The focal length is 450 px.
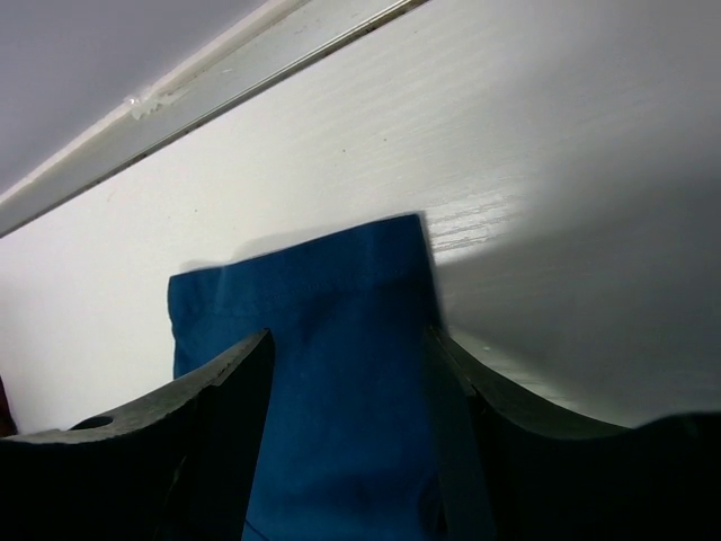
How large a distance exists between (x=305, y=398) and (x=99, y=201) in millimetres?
179

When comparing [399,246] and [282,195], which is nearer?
[399,246]

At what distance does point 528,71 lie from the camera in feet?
0.412

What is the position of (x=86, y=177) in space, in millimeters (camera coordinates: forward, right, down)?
(268, -168, -58)

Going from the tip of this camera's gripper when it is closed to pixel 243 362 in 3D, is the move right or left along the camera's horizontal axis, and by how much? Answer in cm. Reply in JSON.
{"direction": "left", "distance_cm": 2.5}

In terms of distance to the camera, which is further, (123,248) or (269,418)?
(123,248)

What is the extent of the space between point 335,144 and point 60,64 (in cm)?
12.8

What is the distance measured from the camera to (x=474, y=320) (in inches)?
5.90

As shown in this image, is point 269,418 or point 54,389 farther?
point 54,389

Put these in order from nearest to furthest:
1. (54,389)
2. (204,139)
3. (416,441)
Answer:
(416,441) → (204,139) → (54,389)

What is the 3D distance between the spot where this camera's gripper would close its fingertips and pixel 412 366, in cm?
2.9

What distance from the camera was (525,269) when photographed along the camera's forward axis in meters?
0.137

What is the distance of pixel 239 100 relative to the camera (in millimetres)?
189

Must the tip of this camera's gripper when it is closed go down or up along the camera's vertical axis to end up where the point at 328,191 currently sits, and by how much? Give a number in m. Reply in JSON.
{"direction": "up", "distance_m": 0.051}

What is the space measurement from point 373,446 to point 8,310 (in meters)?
0.383

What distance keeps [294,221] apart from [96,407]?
255 mm

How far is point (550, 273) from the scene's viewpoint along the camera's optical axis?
0.134m

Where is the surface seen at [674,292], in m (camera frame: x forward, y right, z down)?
(0.117, 0.083, 0.005)

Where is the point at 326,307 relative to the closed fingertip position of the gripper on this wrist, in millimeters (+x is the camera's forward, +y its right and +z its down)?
(26, -9, -6)

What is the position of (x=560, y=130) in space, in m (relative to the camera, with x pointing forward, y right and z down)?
(0.124, 0.055, -0.040)

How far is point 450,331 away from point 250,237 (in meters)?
0.099

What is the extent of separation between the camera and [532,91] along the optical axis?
0.414 feet

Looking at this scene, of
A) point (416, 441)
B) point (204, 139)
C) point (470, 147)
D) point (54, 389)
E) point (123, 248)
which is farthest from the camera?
point (54, 389)

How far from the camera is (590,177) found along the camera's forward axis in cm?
12.3

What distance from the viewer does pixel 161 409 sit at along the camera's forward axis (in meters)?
0.079

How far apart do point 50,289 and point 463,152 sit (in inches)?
13.01

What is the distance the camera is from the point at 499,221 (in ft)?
0.455
